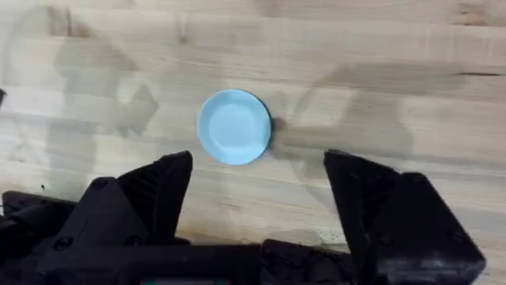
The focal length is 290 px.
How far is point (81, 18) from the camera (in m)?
0.464
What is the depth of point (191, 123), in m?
0.455
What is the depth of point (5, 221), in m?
0.437
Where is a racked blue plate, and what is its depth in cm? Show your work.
Location: (234, 118)
Endpoints: (234, 89), (234, 164)
Size in pixels = 164 − 89 = 75 px
Physical size ≈ 11.3 cm
Distance from the camera = focal length × physical size ÷ size in pixels = 290 × 11.3 ÷ 75 = 43.7 cm
